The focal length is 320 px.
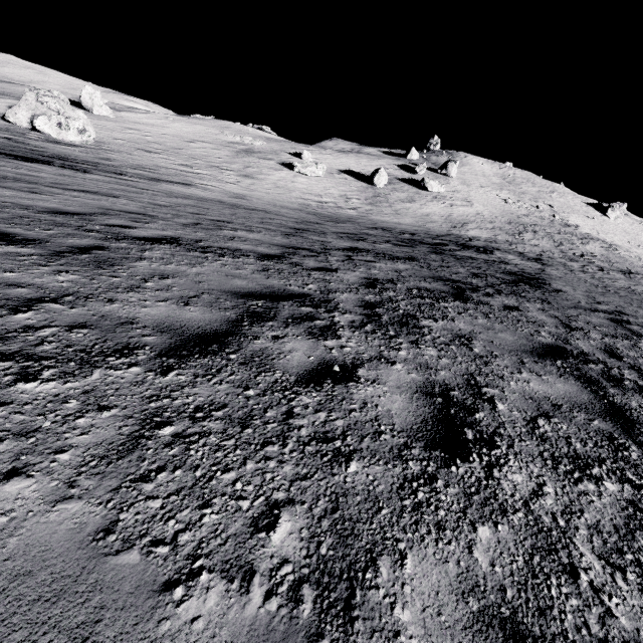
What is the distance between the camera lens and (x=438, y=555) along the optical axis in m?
1.50

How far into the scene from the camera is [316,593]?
1.25 m

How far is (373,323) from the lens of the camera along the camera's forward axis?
4.27 meters

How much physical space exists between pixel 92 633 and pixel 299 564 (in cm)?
71

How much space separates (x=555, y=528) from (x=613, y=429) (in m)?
1.85

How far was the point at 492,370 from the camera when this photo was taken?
3.64 metres

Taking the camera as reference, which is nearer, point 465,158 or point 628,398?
point 628,398

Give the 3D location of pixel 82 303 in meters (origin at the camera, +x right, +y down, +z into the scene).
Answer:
(-2.22, -0.16, 2.99)

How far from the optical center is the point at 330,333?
365cm

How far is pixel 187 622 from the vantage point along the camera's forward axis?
42.9 inches

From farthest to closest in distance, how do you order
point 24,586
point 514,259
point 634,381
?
1. point 514,259
2. point 634,381
3. point 24,586

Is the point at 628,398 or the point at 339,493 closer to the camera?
the point at 339,493

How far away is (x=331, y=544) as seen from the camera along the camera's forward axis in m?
1.44

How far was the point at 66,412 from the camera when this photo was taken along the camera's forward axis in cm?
179

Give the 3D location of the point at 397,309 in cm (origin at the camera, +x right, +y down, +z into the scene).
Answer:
(119, -18, 506)

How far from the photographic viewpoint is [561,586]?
4.88 feet

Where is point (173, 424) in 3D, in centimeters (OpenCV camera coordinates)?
(-87, 60, 188)

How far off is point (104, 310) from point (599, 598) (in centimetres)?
384

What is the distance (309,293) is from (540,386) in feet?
10.2

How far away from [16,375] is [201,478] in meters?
1.40

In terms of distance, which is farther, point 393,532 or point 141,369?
point 141,369

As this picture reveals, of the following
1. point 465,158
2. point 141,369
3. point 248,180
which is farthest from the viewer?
point 465,158

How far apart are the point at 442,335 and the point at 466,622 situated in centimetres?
346
